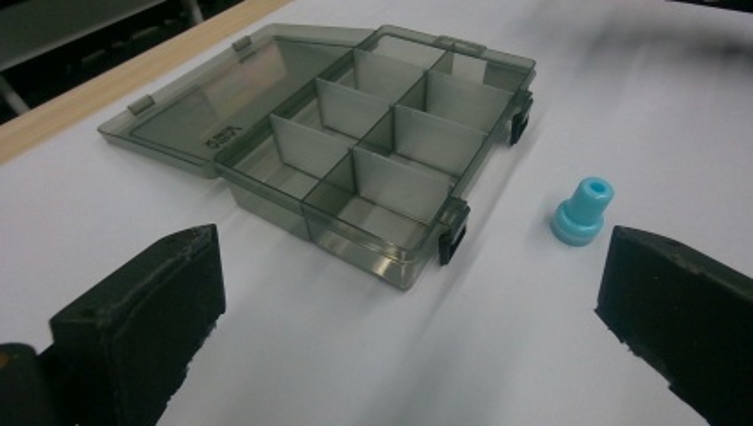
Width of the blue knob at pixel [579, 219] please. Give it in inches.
0.9
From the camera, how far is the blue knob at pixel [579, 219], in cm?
21.5
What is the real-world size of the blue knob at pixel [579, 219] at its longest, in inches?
1.6
